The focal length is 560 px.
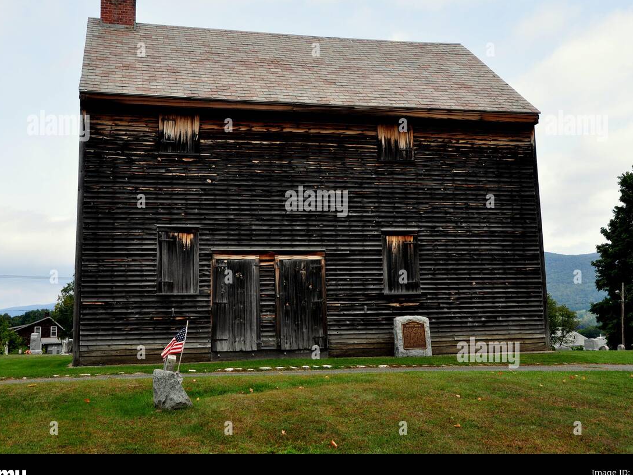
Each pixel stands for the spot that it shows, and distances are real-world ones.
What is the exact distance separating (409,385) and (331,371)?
2866 mm

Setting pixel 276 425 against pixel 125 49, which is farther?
pixel 125 49

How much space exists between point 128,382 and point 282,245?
7.17 meters

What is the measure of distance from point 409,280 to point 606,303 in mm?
29968

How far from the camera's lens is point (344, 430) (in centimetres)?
888

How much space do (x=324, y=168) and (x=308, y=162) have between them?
1.97ft

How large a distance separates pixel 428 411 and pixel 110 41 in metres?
17.5

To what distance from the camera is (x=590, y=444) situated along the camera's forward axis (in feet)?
28.9

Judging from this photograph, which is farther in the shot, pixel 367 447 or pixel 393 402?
pixel 393 402

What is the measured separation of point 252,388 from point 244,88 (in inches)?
426

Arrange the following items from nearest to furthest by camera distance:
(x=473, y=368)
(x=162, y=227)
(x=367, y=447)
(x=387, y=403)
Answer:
(x=367, y=447), (x=387, y=403), (x=473, y=368), (x=162, y=227)

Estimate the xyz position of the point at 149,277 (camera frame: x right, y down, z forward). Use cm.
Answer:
(-507, 122, 1699)

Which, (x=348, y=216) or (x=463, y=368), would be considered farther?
(x=348, y=216)

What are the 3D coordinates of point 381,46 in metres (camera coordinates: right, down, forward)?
(2.84, -8.36, 24.34)

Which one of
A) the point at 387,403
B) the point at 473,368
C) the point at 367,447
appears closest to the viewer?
the point at 367,447

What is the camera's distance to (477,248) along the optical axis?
19195mm

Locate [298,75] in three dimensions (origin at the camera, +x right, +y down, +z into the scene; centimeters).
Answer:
(-67, -587, 2027)

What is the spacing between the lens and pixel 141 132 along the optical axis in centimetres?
1747

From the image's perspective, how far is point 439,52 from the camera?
24535mm

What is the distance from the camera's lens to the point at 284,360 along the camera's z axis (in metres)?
16.9

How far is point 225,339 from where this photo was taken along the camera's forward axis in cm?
1727

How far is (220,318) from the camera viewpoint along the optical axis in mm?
17290

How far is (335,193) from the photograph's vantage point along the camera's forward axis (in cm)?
1848
